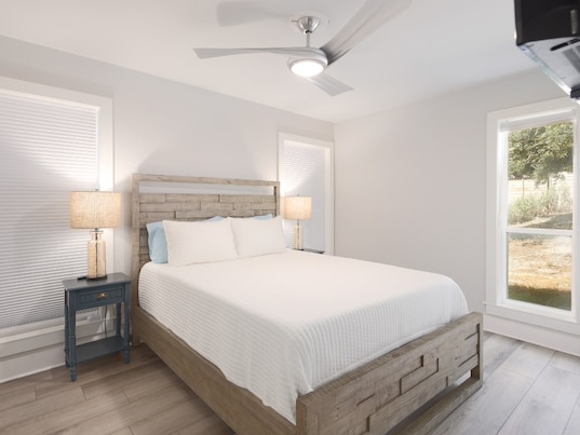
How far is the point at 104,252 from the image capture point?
104 inches

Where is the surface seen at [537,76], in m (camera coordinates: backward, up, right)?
(-2.95, 1.31, 2.29)

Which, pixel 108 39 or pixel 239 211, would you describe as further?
pixel 239 211

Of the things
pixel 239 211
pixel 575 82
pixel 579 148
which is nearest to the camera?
pixel 575 82

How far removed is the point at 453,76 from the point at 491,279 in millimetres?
2089

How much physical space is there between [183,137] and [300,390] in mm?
2814

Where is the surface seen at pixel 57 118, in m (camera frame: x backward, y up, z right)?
(-2.60, 0.83, -1.94)

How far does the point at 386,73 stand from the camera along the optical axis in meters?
3.06

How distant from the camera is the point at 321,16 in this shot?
83.5 inches

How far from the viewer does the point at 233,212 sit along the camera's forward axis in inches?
144

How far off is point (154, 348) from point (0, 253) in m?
1.37

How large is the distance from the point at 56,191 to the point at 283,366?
95.9 inches

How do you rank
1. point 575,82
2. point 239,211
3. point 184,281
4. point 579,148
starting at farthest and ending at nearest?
point 239,211 > point 579,148 > point 184,281 > point 575,82

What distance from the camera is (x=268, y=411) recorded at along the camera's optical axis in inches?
55.6

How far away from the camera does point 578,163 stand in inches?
108

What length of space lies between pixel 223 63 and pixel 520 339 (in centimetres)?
385

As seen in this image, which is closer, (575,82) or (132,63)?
(575,82)

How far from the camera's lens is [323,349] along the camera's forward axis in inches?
56.4

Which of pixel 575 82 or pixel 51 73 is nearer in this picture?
pixel 575 82

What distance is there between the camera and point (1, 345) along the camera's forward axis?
2.34 metres

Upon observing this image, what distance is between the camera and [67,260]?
267cm

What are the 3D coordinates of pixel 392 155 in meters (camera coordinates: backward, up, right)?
(-4.15, 0.81, 1.34)

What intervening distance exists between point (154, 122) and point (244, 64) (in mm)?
1072
